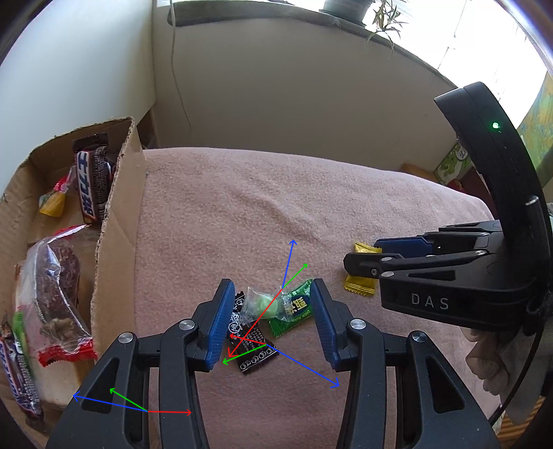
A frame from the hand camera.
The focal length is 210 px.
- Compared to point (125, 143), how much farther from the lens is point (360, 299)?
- about 4.1 centimeters
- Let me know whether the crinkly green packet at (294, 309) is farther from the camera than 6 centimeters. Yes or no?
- yes
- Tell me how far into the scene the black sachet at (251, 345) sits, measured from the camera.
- about 12.1 centimeters
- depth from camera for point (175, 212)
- about 17.0 centimeters
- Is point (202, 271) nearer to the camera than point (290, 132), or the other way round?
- point (202, 271)
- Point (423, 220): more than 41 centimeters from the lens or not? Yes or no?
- no
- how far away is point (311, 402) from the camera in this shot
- about 11.0 centimeters
